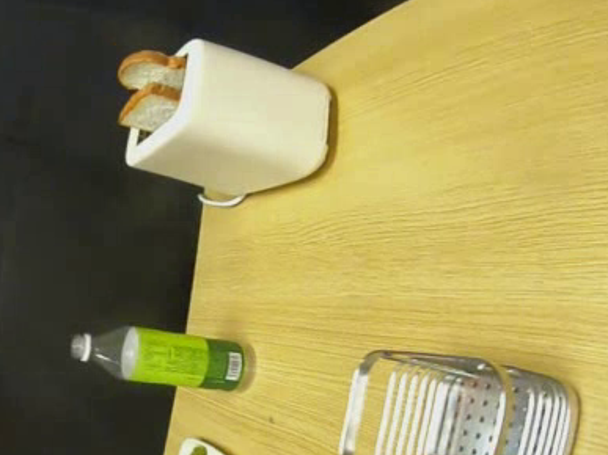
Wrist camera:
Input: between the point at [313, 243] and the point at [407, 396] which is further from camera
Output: The point at [313, 243].
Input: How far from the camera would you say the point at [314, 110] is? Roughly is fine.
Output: Approximately 515 mm.
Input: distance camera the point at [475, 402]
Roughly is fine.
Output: Approximately 305 mm.
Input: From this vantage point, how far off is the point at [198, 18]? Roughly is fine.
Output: Approximately 815 mm.
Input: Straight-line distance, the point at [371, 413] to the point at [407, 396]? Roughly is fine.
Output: Approximately 51 mm.
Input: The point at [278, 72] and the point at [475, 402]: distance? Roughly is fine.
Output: Approximately 373 mm.
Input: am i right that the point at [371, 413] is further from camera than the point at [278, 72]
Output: No.
